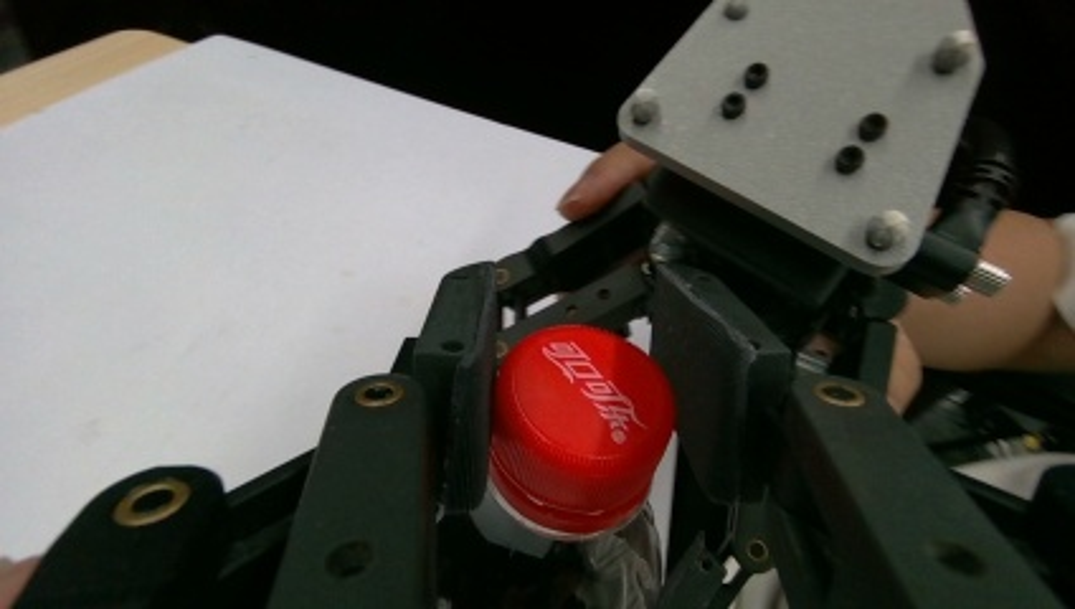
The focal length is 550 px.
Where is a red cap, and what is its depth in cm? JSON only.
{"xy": [581, 425], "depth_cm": 8.9}
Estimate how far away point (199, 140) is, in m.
0.410
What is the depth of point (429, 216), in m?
0.409
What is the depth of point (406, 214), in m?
0.405
